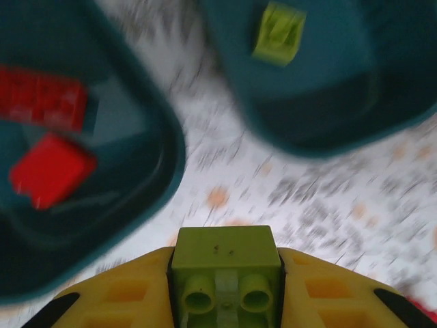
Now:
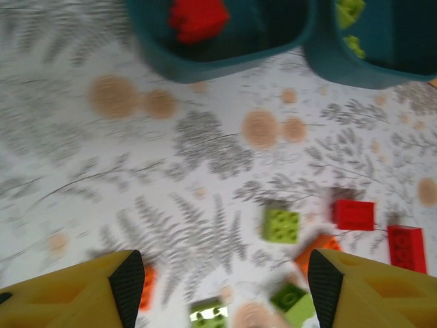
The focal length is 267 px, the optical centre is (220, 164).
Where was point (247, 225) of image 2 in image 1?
out of view
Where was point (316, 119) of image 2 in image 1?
[264, 211]
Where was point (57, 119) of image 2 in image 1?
out of view
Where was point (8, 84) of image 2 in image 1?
out of view
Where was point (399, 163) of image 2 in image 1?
[400, 216]
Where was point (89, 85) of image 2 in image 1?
out of view
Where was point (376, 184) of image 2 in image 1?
[369, 256]
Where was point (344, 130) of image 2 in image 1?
[308, 208]
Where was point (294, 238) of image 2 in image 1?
out of view
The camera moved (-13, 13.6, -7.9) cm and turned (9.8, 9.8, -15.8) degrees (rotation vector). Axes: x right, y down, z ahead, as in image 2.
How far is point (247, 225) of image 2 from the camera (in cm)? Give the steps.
Same point in image 1: out of view, so can't triangulate
Estimated depth ≈ 26.8 cm
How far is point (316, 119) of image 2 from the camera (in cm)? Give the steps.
Same point in image 1: (264, 211)
Lens distortion: small
Corrected for the turn = (264, 211) rotated by (-9.8, -9.8, 15.8) degrees = (198, 263)
Disparity in y = 263 − 119 = 144 px
Pixels from centre = 263 − 164 = 99 px
Depth = (focal length × move down − pixels from centre × move ahead) / disparity = (267 × 13.6 − 99 × (-7.9)) / 144 = (3631.2 − (-782.1)) / 144 = 4413.3 / 144 = 30.6 cm
